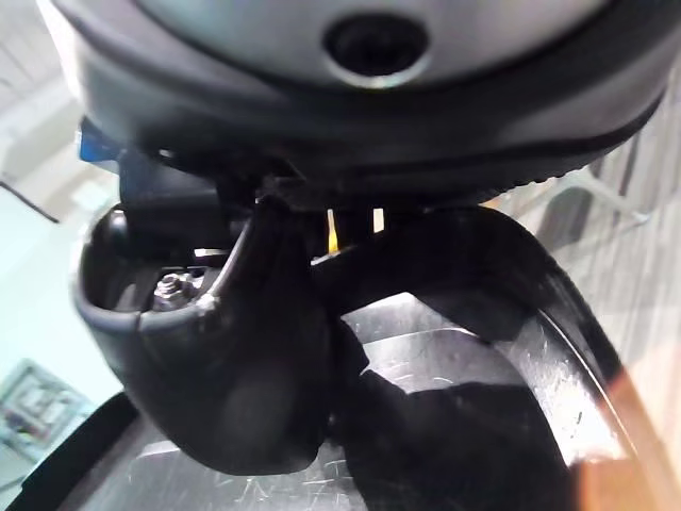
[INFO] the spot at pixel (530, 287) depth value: 3.3 in
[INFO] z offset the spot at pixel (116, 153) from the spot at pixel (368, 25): 0.8 in
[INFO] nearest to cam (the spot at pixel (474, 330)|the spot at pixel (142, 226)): the spot at pixel (142, 226)
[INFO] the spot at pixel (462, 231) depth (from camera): 4.0 in
